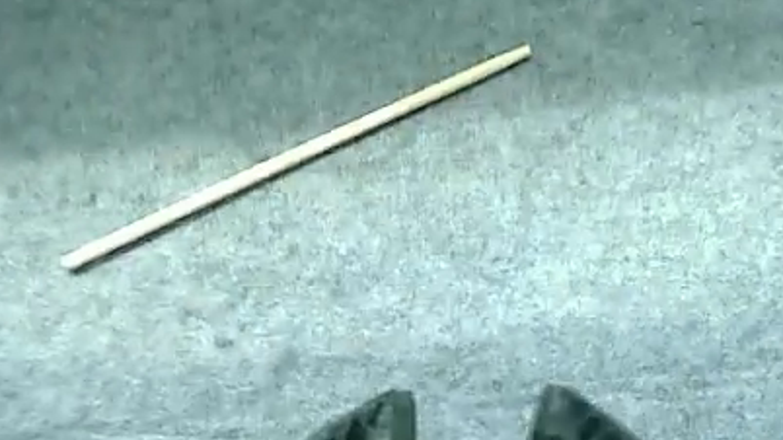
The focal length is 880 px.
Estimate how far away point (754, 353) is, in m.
0.326
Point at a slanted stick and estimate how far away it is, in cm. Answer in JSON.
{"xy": [353, 129], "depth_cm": 33.9}
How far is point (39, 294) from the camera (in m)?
0.321
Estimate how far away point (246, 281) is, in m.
0.326
